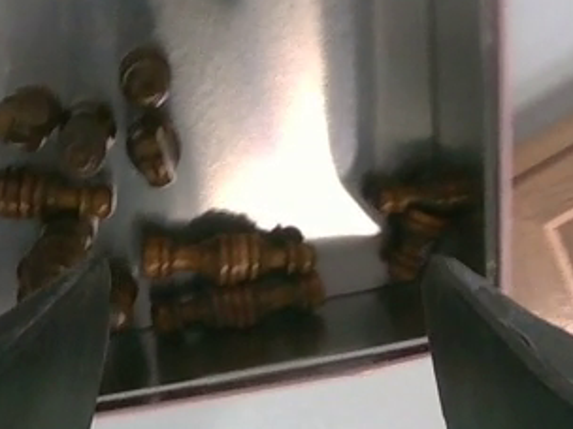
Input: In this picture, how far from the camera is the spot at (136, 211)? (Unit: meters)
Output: Depth: 0.242 m.
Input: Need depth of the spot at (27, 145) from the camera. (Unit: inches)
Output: 7.6 in from the camera.
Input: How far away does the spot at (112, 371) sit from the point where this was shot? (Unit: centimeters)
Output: It's 22.6 cm away.
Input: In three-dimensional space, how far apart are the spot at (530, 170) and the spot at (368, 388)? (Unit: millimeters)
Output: I get 103 mm.
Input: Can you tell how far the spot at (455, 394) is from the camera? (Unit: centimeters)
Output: It's about 12.6 cm away.
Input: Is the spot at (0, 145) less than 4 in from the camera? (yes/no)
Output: No
